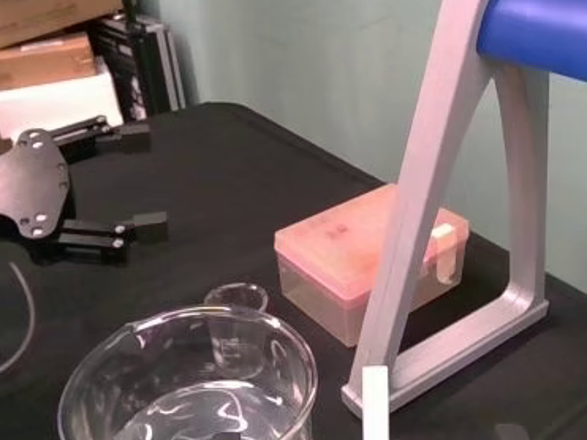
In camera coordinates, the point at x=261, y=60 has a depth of 131.7 cm.
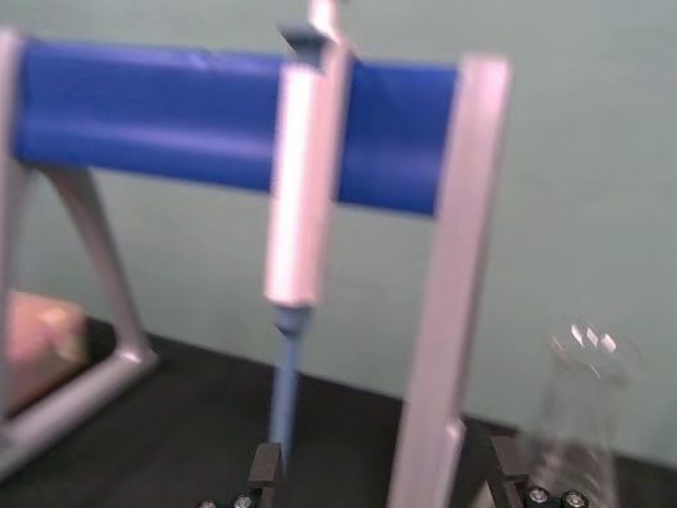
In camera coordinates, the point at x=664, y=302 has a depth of 56.5 cm.
